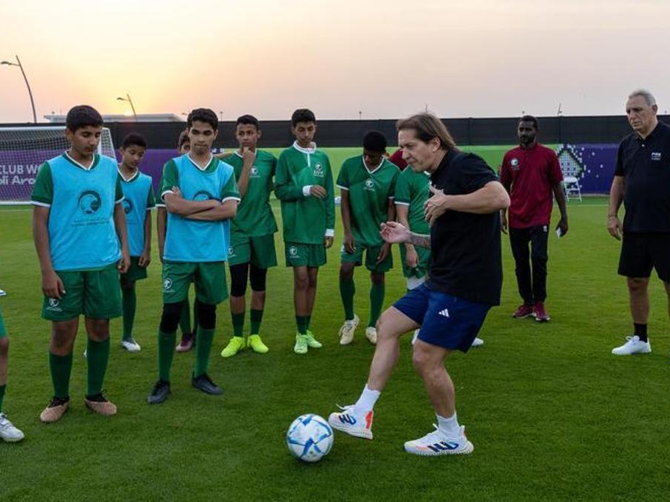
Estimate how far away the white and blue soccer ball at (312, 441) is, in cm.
376.2
